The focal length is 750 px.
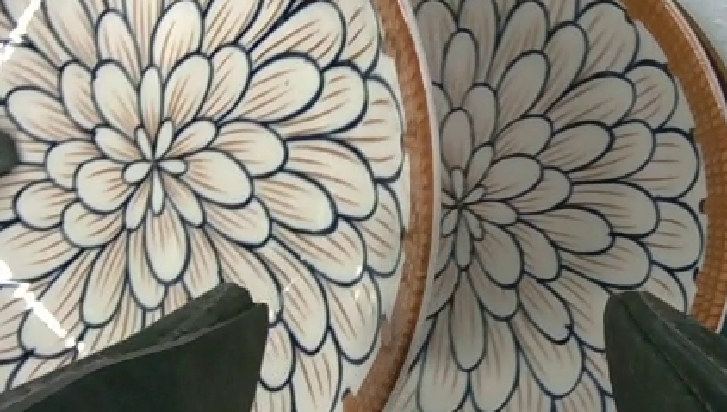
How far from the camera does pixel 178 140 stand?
0.217 metres

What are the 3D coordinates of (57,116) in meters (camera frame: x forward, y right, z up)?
(0.242, -0.094, 0.028)

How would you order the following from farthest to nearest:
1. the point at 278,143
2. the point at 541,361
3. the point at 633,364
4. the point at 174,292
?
the point at 541,361
the point at 174,292
the point at 278,143
the point at 633,364

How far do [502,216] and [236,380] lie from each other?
0.150 meters

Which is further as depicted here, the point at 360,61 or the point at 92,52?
the point at 92,52

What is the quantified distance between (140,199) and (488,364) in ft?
0.435

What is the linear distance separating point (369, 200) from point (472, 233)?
0.101 metres

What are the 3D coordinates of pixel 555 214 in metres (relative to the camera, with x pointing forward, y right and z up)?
(0.255, 0.067, -0.003)

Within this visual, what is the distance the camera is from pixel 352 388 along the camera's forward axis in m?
0.177

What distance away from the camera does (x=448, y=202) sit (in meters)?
0.279

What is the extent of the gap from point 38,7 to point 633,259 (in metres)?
0.201

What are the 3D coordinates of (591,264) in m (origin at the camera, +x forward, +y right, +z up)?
(0.247, 0.078, -0.020)

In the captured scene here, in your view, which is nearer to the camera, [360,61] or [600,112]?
[360,61]

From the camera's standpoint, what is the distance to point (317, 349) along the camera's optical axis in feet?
0.624

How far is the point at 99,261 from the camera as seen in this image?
0.784 ft

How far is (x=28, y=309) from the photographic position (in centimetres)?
24.8

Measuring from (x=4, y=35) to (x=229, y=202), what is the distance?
0.316 ft

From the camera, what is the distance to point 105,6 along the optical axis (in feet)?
0.744

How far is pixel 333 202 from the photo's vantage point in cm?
19.0

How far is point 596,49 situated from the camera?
0.781 ft

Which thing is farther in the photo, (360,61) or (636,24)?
(636,24)

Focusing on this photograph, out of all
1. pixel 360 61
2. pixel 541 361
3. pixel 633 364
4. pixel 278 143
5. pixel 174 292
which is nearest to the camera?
pixel 633 364

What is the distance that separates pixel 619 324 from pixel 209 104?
126mm
